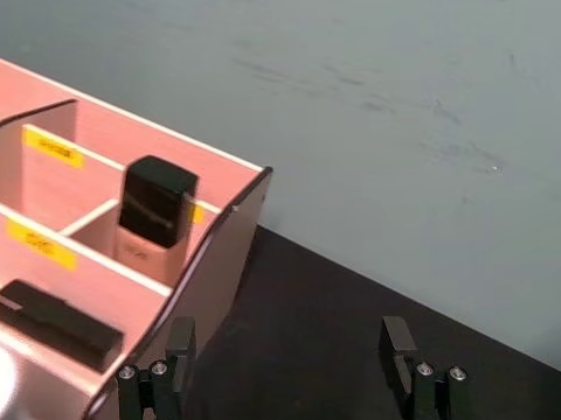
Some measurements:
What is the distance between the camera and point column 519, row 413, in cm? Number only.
39.1

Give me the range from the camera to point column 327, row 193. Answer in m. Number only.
0.482

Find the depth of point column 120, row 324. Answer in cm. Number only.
26.2

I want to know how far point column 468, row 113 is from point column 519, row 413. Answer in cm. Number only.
25.4

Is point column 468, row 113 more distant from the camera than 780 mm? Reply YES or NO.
NO

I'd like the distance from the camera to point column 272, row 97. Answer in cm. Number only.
46.2

